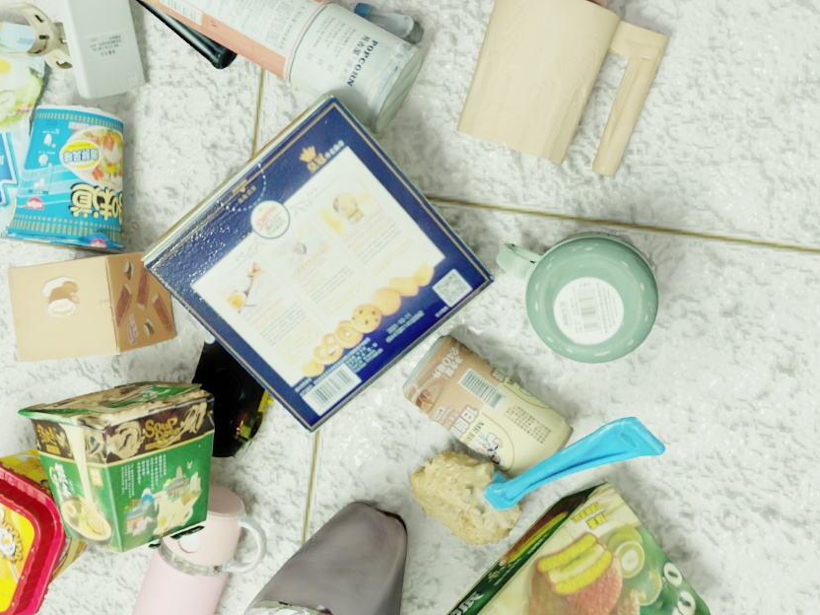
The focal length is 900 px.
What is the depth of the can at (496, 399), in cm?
66.0
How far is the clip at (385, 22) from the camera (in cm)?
68.5
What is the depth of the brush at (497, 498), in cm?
58.9
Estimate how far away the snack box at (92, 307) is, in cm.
73.7
